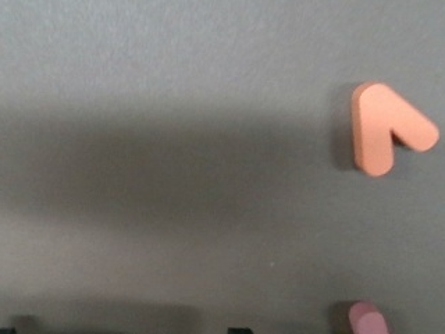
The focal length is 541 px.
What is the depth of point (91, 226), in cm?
15.8
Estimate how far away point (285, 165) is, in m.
0.156
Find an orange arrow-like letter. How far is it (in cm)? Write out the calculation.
Pixel: (387, 127)
Endpoints: (352, 129), (438, 129)
Span in the image = 438 - 352 = 86 px
Physical span ~ 2.4 cm
Distance from the camera = focal length * physical span / span in the image = 541 * 2.4 / 86 = 15.1 cm
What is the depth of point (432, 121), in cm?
15.4
